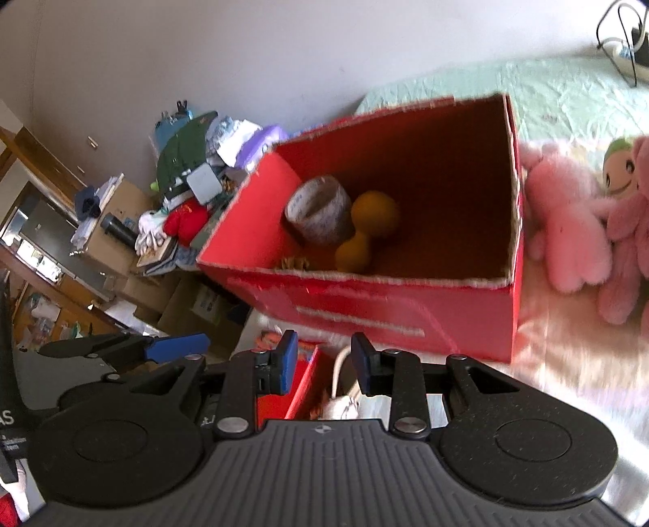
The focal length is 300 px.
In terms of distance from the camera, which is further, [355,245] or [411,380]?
[355,245]

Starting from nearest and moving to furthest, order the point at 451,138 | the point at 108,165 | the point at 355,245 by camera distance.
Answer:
the point at 451,138
the point at 355,245
the point at 108,165

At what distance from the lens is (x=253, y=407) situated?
0.205ft

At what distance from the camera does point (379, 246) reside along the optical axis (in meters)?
0.307

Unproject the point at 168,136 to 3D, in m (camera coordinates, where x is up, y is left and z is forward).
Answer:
(0.425, 0.516, 0.832)

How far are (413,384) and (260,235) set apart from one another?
0.291 m

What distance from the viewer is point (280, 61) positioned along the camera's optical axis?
0.578m

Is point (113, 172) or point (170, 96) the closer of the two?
point (170, 96)

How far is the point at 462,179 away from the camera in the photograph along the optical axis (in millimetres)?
271

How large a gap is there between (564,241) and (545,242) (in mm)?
27

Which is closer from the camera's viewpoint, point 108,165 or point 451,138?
point 451,138

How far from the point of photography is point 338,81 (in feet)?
1.920

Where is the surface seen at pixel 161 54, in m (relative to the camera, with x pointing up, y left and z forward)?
(0.603, 0.470, 0.611)

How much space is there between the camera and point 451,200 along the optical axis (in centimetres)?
29.1

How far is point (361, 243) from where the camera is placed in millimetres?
298

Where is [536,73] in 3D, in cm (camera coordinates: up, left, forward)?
(33.1, -36.2, 34.6)

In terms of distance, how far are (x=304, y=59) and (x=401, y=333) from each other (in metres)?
0.624

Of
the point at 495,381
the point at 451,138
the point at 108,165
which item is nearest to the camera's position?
the point at 495,381

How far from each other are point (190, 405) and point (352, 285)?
0.387 feet

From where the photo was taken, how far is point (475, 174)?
0.258m

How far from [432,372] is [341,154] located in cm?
27.9

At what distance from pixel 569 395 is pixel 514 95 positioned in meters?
0.429

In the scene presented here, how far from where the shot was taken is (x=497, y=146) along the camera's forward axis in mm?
217
